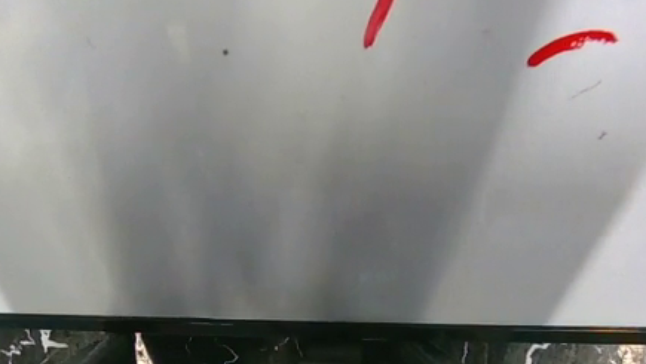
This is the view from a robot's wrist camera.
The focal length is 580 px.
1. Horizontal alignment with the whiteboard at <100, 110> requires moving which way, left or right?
left
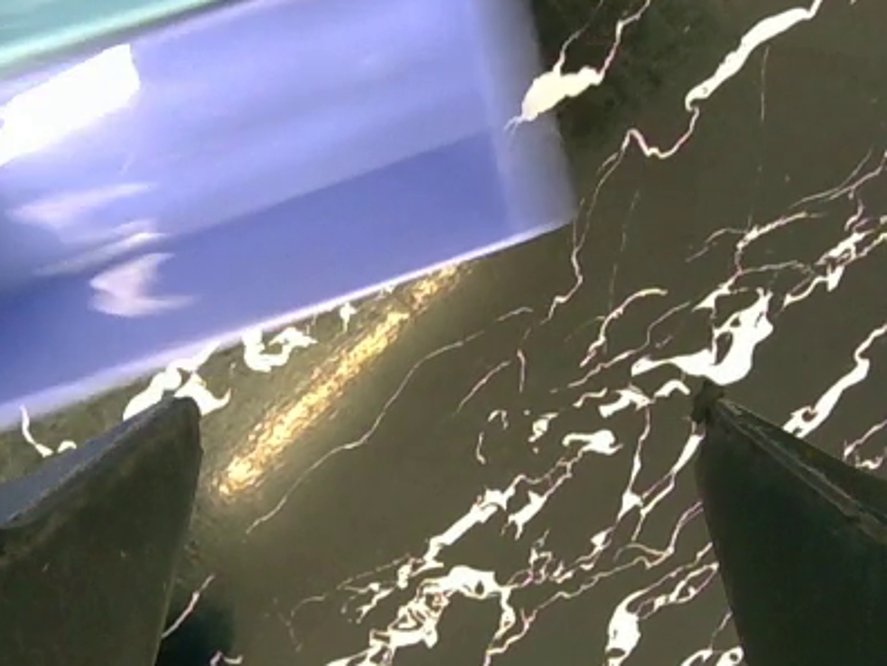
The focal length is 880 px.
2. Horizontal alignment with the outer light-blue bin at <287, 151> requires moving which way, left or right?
left
